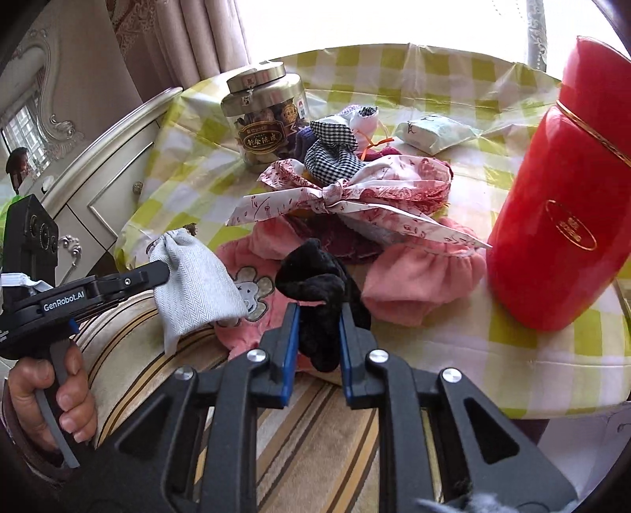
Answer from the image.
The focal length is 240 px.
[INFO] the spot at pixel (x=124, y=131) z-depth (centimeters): 34.1
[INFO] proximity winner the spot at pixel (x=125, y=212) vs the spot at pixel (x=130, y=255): spot at pixel (x=130, y=255)
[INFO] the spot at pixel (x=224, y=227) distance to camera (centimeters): 32.3
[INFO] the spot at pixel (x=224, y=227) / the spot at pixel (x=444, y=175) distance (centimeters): 28.1
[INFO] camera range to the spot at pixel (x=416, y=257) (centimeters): 16.8
